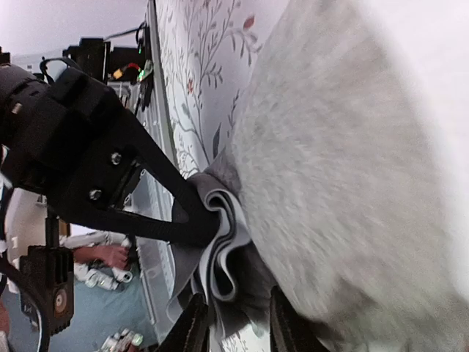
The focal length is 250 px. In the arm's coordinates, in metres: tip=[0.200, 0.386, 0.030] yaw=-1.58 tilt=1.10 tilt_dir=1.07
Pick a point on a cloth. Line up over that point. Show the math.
Cloth: at (209, 270)
Spot straight below the gripper: (277, 289)
Offset right in the picture ≈ -0.025 m
Offset up in the picture ≈ 0.006 m
Picture right, in the arm's axes = (cos(yaw), sin(yaw)) = (cos(-1.58), sin(-1.58)) = (-0.009, -1.000)
Picture up, in the arm's axes = (-sin(yaw), cos(yaw)) = (1.000, -0.009)
Move = offset right * picture right + offset up * picture up = -0.025 * (-0.009, -1.000) + 0.006 * (1.000, -0.009) = (0.006, 0.025) m
Goal = tip + move = (0.200, 0.386) + (0.006, 0.025) = (0.206, 0.411) m
Length of the move = sqrt(0.006^2 + 0.025^2) = 0.026 m
Lined up to begin with (within 0.02 m)? 0.026 >= 0.02, so no
